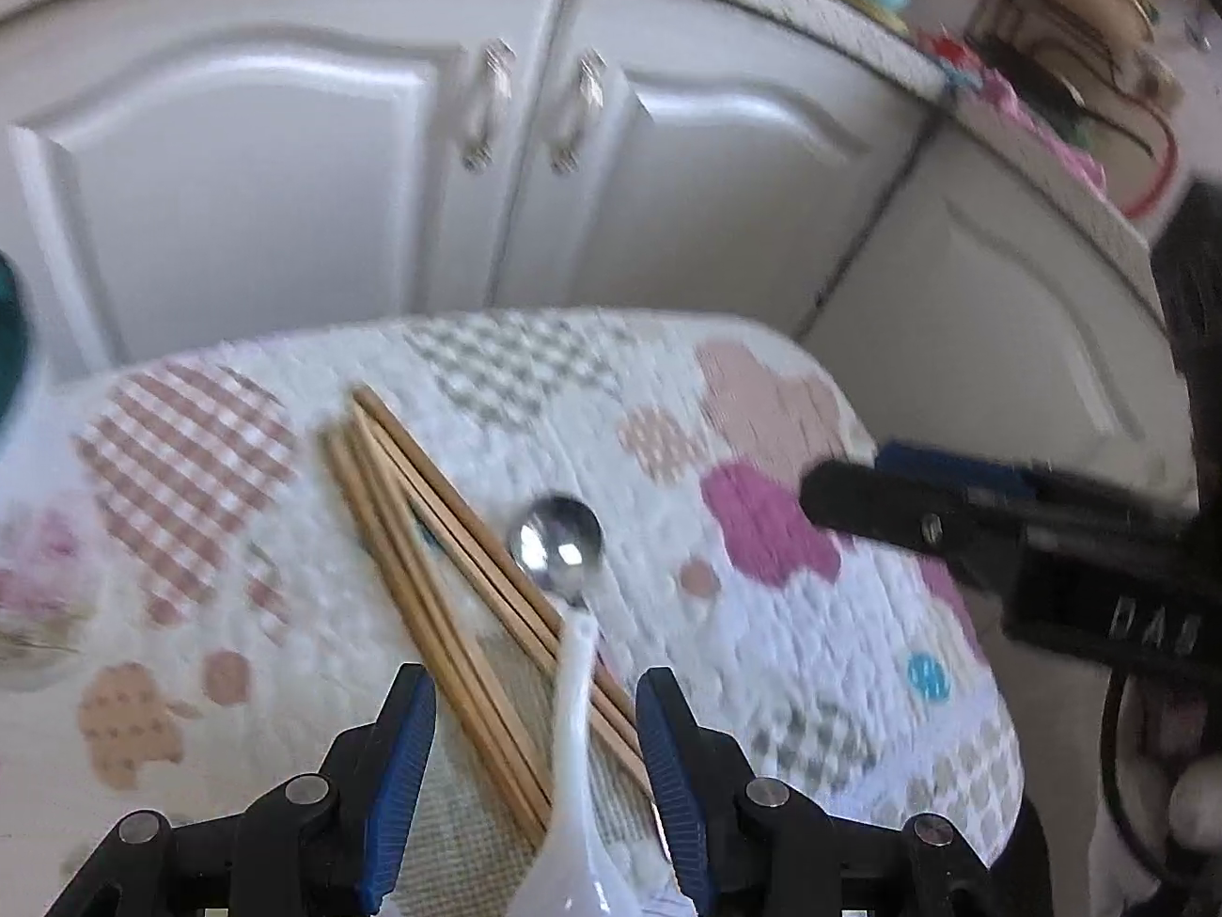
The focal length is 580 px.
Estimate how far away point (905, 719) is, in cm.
24.1
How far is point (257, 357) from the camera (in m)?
0.27
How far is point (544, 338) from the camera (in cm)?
31.6
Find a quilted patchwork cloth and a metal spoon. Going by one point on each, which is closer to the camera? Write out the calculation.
Quilted patchwork cloth: at (245, 629), depth: about 20.4 cm
Metal spoon: at (558, 536), depth: about 23.9 cm
Comparison: 20.4 < 23.9
Closer: quilted patchwork cloth
